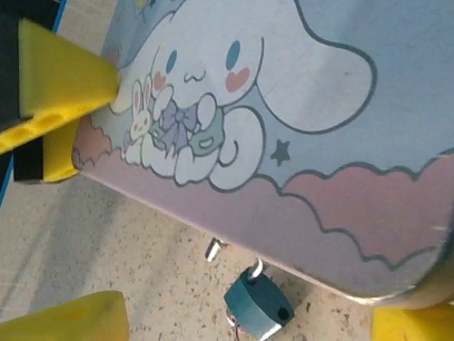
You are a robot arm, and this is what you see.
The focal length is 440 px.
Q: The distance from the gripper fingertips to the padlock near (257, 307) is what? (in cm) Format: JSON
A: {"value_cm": 7.4}
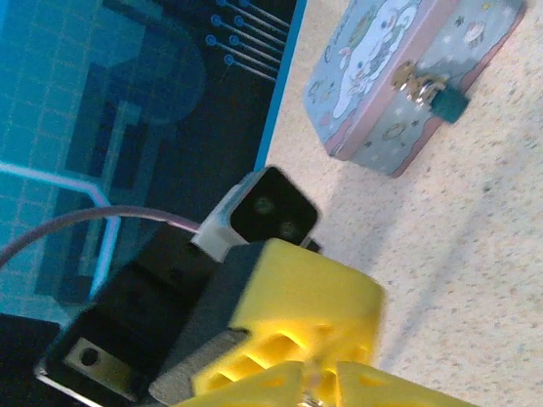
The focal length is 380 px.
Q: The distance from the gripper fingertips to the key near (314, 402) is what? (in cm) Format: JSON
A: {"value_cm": 2.7}
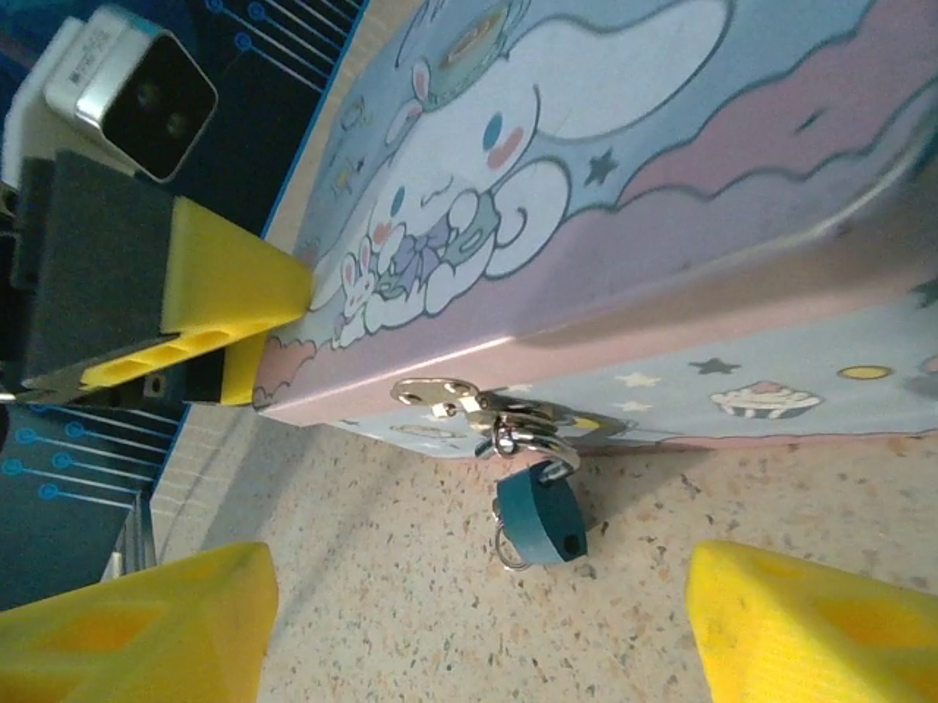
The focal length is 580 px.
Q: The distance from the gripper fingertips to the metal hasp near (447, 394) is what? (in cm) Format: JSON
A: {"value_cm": 3.5}
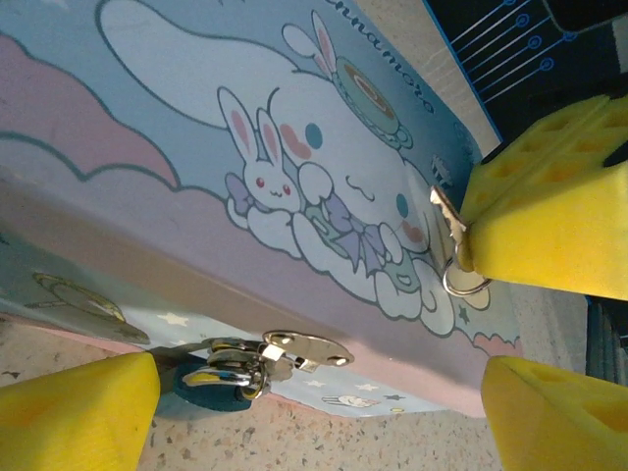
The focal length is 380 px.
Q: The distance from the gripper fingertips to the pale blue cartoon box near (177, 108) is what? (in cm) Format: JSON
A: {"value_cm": 6.7}
